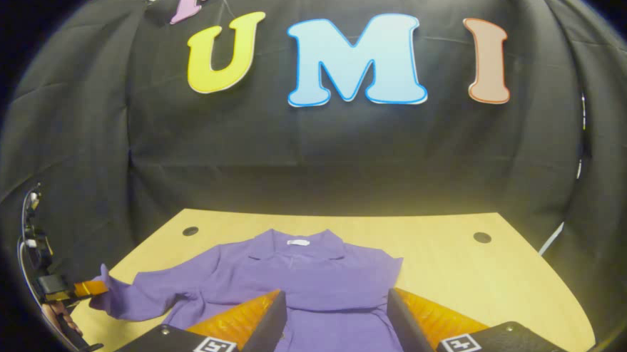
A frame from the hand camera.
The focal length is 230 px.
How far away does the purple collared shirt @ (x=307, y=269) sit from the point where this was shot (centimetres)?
Approximately 42.9 centimetres.
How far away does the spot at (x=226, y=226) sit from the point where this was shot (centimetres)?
Approximately 64.4 centimetres.
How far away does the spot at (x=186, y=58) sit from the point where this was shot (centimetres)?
Approximately 63.1 centimetres.
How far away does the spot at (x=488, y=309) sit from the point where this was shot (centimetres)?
Approximately 24.6 centimetres.
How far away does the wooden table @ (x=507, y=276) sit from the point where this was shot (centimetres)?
Approximately 30.4 centimetres.
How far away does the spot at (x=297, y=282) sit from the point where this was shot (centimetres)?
Approximately 38.3 centimetres.
